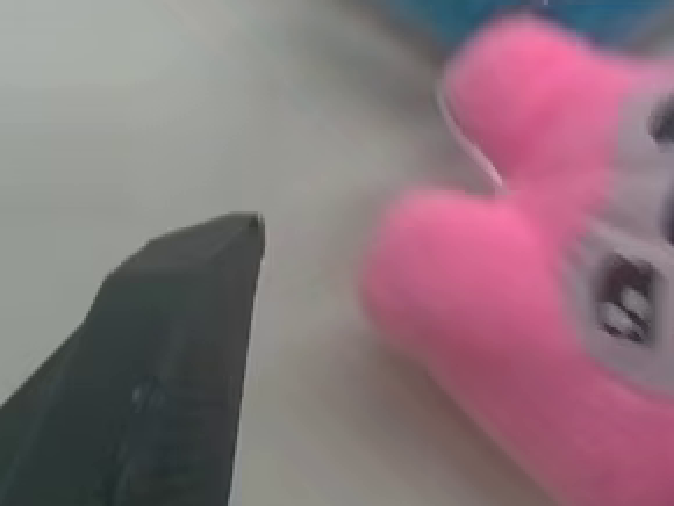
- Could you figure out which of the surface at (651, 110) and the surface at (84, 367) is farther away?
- The surface at (651, 110).
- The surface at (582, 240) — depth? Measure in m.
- 0.164 m.
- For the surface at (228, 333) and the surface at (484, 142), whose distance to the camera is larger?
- The surface at (484, 142).
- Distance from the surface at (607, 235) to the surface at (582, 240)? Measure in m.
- 0.005 m.
